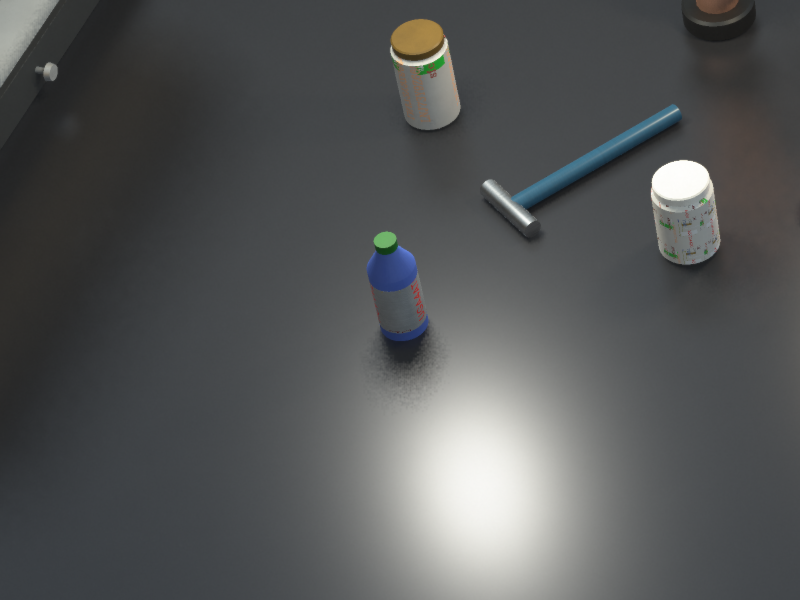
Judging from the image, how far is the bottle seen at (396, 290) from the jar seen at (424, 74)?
About 1.3 ft.
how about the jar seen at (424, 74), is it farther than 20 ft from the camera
No.
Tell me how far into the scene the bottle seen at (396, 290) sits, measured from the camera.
About 14.9 ft.
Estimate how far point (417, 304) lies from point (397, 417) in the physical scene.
About 0.5 ft.
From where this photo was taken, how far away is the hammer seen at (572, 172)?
About 15.6 ft.
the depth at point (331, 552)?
About 14.3 ft.
